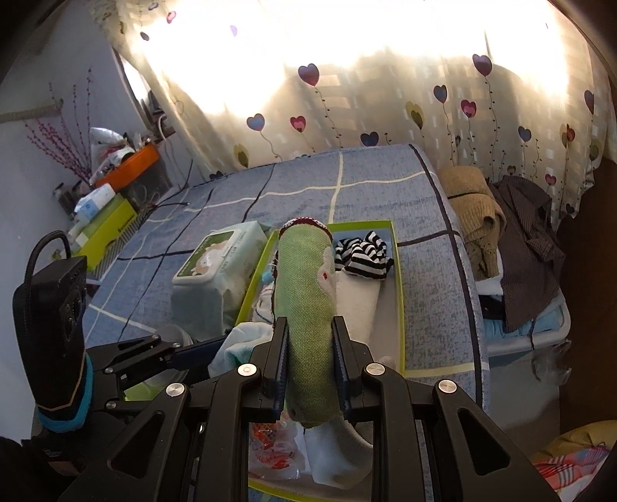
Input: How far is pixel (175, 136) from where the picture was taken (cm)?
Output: 66.6 centimetres
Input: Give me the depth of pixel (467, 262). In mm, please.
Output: 217 millimetres
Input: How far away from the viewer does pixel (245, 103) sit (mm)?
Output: 501 millimetres
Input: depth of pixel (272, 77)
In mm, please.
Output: 471 millimetres
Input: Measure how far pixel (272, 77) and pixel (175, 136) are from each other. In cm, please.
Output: 42.9 centimetres
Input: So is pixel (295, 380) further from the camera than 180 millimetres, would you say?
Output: no
